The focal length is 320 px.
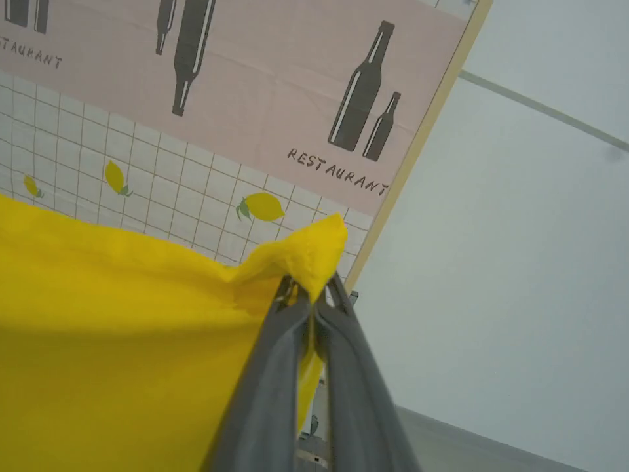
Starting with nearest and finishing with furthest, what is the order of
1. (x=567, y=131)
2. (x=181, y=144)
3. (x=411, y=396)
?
(x=181, y=144) → (x=567, y=131) → (x=411, y=396)

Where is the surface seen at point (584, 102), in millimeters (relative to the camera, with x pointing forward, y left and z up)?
(588, -488, 241)

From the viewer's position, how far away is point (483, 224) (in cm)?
69.8

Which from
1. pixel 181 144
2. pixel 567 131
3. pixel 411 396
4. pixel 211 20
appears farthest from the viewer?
pixel 411 396

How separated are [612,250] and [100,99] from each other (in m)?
1.037

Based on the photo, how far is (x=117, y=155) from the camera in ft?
1.814

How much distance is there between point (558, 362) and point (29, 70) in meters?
1.269

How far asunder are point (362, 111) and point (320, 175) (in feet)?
0.387

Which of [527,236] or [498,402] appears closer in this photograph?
[527,236]

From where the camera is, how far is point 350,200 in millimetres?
550

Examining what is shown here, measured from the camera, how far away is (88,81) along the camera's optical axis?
512 mm

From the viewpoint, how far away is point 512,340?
79.4 centimetres

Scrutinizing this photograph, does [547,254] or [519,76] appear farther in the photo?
[547,254]

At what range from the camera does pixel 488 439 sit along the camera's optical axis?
91.6 centimetres

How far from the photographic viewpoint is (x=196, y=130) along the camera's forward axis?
52.7cm

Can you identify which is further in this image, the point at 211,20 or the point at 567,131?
the point at 567,131

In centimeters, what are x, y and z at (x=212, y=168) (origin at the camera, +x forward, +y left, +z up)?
(54.8, 17.3, 11.6)

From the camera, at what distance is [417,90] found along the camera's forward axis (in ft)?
1.590

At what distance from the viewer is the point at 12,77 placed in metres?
0.518

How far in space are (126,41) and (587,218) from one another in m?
0.915

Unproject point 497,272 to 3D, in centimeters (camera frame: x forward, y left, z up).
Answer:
(73.5, -40.8, -8.1)

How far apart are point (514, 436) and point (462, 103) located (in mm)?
899

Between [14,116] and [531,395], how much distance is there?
1.302m
